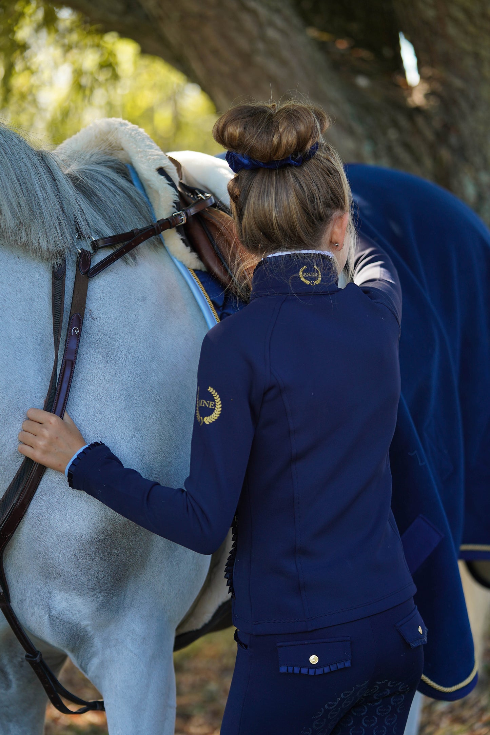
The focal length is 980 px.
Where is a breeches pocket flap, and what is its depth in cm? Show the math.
Location: (314, 655)
Opposite edges: (279, 659), (350, 653)
Size in the image = sqrt((350 - 279)^2 + (659 - 653)^2) = 71 px
Actual size ≈ 10.4 cm
Depth = focal length * actual size / size in the image = 980 * 10.4 / 71 = 143.5 cm
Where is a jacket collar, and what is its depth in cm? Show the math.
Location: (294, 275)
Opposite edges: (252, 279), (335, 272)
Size in the image = sqrt((335 - 252)^2 + (279 - 272)^2) = 83 px
Actual size ≈ 12.4 cm
Depth = focal length * actual size / size in the image = 980 * 12.4 / 83 = 146.4 cm
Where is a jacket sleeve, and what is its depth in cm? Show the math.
Location: (209, 459)
Opposite edges: (144, 525), (250, 364)
Size in the image = sqrt((250 - 144)^2 + (525 - 364)^2) = 193 px
Actual size ≈ 27.4 cm
Depth = focal length * actual size / size in the image = 980 * 27.4 / 193 = 139.1 cm
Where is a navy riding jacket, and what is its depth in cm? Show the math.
Location: (289, 449)
Opposite edges: (260, 631), (321, 255)
Size in the image = sqrt((321 - 260)^2 + (631 - 255)^2) = 381 px
Actual size ≈ 56.2 cm
Depth = focal length * actual size / size in the image = 980 * 56.2 / 381 = 144.6 cm
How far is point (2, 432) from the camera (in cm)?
157.7
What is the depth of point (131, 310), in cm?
170.7
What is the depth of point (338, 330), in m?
1.431
